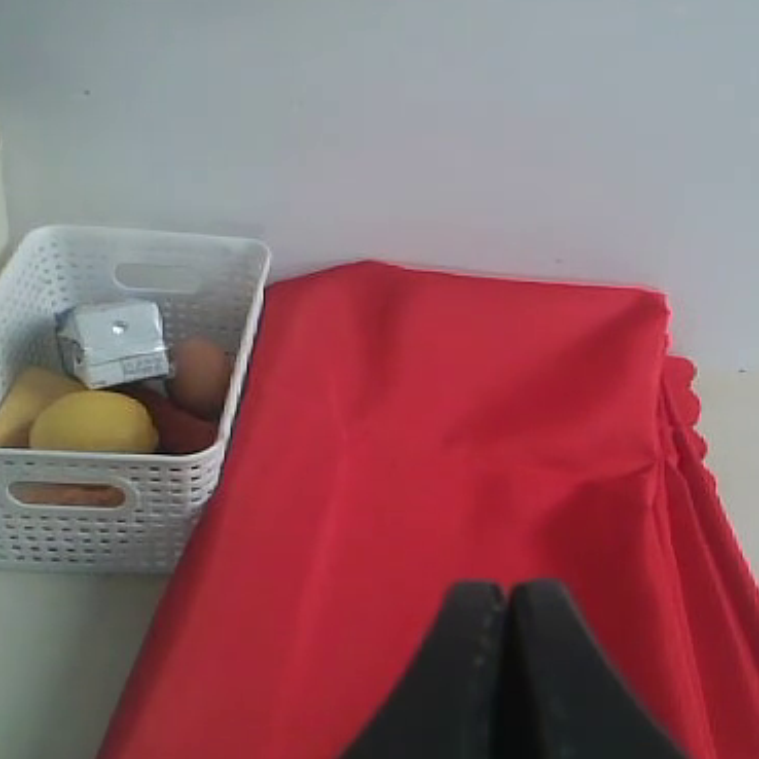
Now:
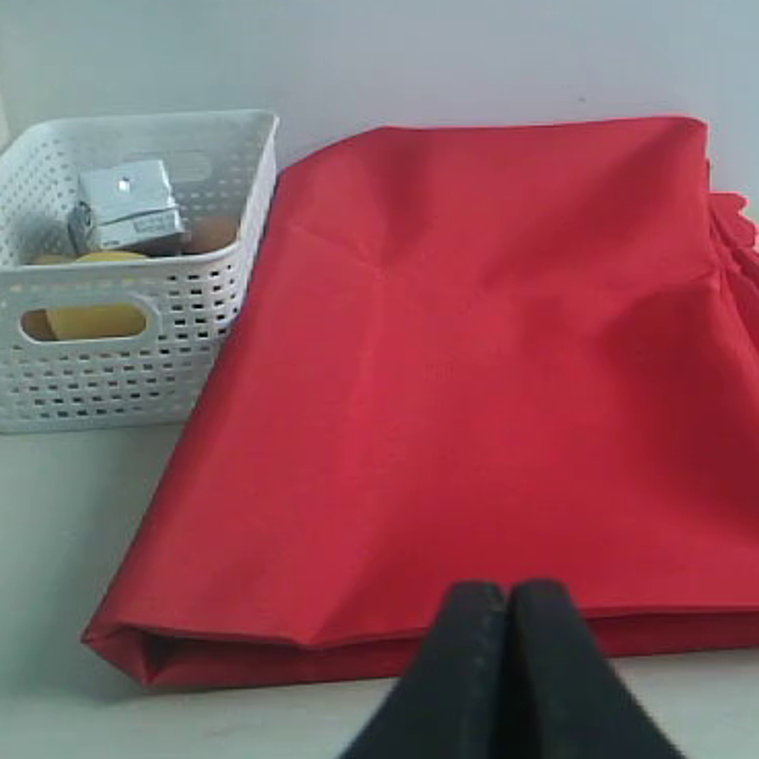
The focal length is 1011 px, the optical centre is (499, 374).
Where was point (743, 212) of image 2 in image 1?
[691, 385]
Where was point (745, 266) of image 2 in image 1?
[683, 455]
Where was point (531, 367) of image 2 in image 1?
[474, 557]
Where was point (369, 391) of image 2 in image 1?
[323, 578]
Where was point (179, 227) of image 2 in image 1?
[165, 366]
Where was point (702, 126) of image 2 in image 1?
[664, 303]
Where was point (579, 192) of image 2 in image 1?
[542, 360]
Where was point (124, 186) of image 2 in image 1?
[117, 329]
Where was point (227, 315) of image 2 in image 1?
[201, 498]
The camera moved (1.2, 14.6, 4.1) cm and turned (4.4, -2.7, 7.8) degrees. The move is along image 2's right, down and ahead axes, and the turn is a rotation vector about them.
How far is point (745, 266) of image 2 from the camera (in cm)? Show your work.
Same point in image 1: (683, 455)
Lens distortion: small
Corrected for the turn = (683, 455) rotated by (-4.4, 2.7, -7.8) degrees = (749, 505)
Shift in y = 505 − 266 = 239 px
Pixels from centre = 505 − 374 = 131 px
Depth = (focal length × move down − pixels from centre × move ahead) / shift = (1011 × 14.6 − 131 × 4.1) / 239 = (14760.6 − 537.1) / 239 = 14223.5 / 239 = 59.5 cm
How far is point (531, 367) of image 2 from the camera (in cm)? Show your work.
Same point in image 1: (474, 557)
Lens distortion: small
Corrected for the turn = (474, 557) rotated by (-4.4, 2.7, -7.8) degrees = (552, 637)
Shift in y = 637 − 367 = 270 px
Pixels from centre = 637 − 374 = 263 px
Depth = (focal length × move down − pixels from centre × move ahead) / shift = (1011 × 14.6 − 263 × 4.1) / 270 = (14760.6 − 1078.3) / 270 = 13682.3 / 270 = 50.7 cm
